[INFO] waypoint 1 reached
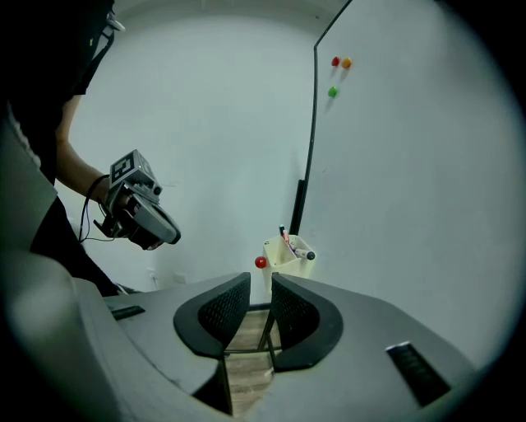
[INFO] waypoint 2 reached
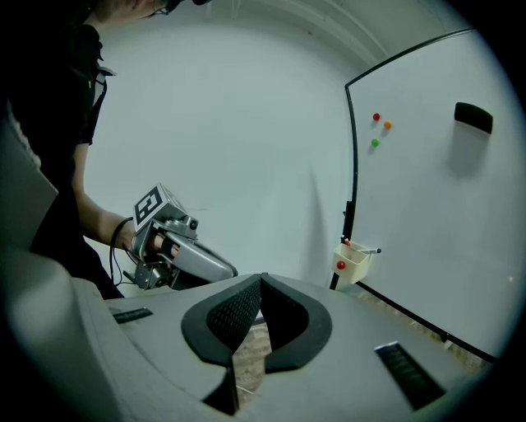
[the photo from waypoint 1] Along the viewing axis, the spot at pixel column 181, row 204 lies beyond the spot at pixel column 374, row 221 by 21.2 in.
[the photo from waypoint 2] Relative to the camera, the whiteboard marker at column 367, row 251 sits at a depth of 14.1 in.
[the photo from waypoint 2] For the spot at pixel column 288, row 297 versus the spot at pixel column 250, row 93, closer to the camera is the spot at pixel column 288, row 297.
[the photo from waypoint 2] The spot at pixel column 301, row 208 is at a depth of 34.5 in.
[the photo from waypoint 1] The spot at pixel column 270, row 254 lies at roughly 13.9 in from the camera.
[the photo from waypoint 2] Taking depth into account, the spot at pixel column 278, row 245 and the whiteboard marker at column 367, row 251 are 22.4 in apart.
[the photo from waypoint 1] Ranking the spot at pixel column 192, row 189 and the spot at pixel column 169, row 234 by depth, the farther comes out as the spot at pixel column 192, row 189.
